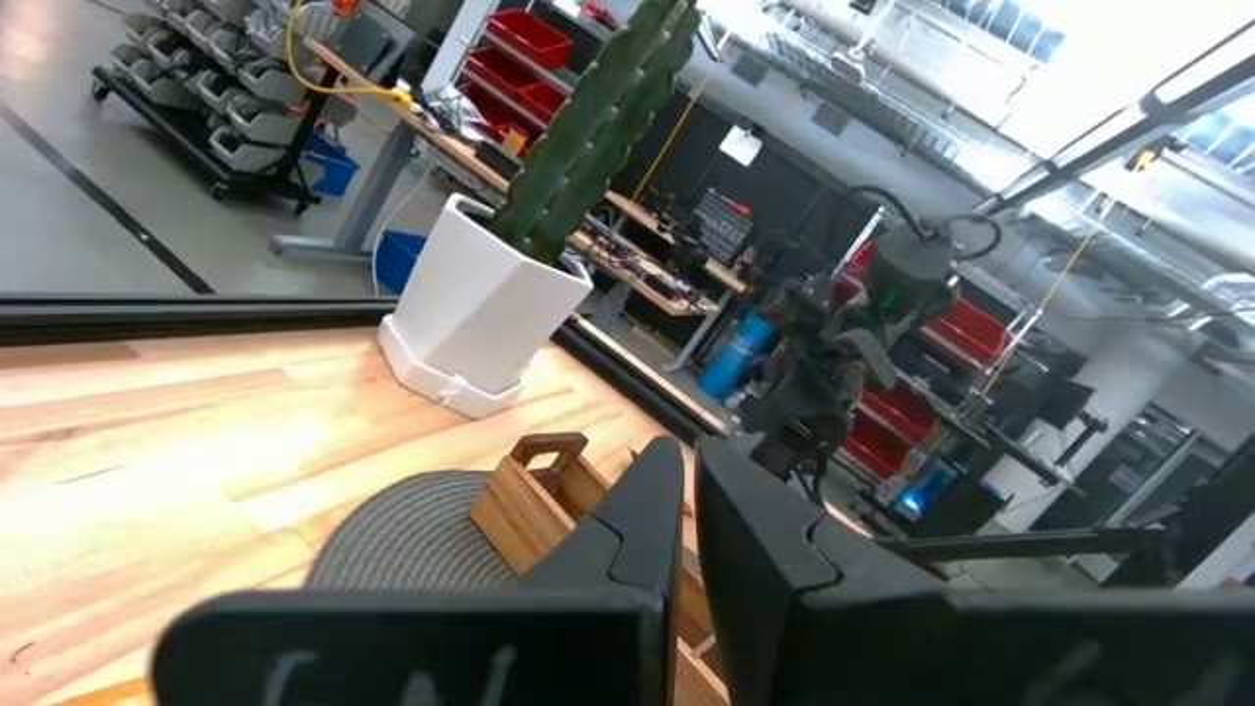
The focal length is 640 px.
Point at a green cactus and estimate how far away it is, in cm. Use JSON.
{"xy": [559, 185], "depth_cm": 48.1}
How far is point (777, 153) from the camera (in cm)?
475.1
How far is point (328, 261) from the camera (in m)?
2.769
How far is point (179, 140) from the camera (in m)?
2.660
